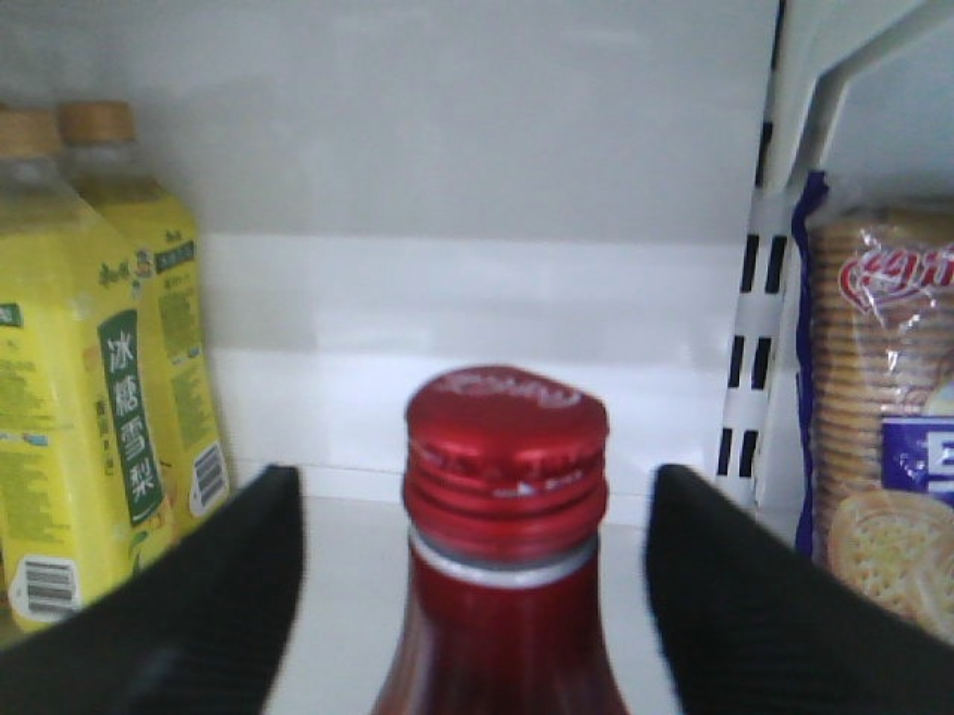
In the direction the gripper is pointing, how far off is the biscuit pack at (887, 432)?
I'd say 12.8 centimeters.
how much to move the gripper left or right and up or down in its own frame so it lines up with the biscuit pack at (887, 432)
You'd move 14.6 centimeters to the right and 5.4 centimeters down.
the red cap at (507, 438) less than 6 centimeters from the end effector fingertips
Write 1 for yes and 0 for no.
1
